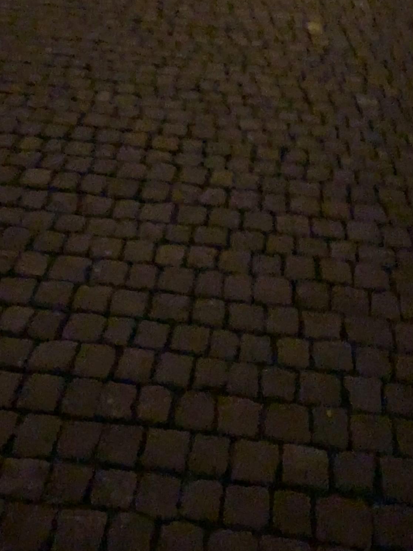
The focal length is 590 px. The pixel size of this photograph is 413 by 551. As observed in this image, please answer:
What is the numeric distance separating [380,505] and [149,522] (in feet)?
1.61

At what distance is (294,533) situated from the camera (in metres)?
1.26

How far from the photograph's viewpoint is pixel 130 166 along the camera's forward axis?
2.15 m

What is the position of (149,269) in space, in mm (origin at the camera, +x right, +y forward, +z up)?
(-171, 1794, 19)

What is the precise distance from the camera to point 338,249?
1848 millimetres

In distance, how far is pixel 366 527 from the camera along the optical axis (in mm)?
1259

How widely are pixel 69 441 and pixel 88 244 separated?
2.21ft

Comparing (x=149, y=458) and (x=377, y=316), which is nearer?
(x=149, y=458)

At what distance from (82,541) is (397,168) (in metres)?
1.69

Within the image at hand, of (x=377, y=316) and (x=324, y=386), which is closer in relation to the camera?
(x=324, y=386)

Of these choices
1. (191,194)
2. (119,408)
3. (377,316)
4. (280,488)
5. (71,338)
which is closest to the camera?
(280,488)

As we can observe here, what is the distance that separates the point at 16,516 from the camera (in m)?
1.25

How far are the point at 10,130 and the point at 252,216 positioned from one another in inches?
42.2

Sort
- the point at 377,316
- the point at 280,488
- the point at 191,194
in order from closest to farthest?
the point at 280,488
the point at 377,316
the point at 191,194

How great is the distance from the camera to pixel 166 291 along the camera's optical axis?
174cm

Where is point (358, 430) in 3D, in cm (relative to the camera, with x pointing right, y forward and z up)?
(36, 144, -37)

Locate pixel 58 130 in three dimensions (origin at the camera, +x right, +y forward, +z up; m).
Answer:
(-0.58, 2.31, 0.57)

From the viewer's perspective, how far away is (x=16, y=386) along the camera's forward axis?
148 centimetres

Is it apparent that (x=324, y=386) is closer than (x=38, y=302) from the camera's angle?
Yes

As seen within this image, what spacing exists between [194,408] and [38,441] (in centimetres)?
37

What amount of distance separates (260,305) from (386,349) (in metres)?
0.36

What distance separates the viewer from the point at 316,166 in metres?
2.19

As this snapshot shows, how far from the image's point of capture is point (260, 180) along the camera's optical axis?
2.10 metres
